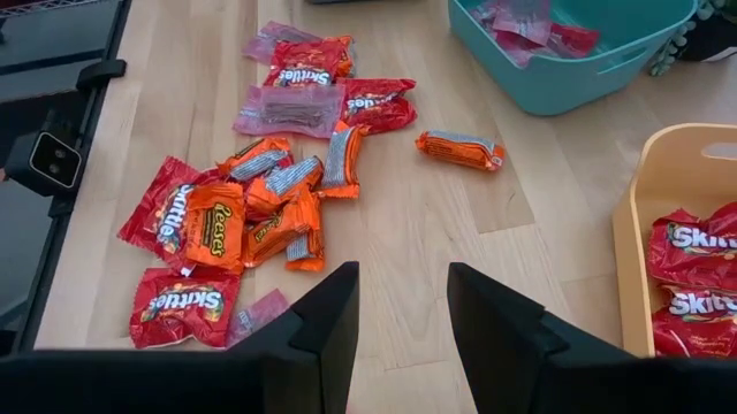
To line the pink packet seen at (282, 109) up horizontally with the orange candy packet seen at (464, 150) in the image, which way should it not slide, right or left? left
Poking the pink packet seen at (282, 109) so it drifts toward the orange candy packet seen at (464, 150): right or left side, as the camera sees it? left
